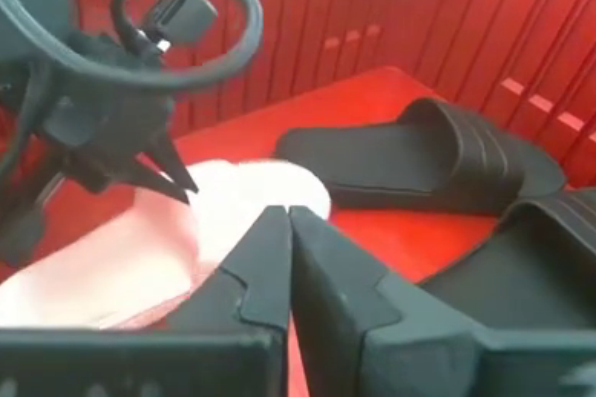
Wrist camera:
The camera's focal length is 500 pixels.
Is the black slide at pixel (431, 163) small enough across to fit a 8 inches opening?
Yes.
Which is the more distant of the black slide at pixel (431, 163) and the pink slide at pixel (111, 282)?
The black slide.
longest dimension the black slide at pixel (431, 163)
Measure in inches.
About 10.4 inches.
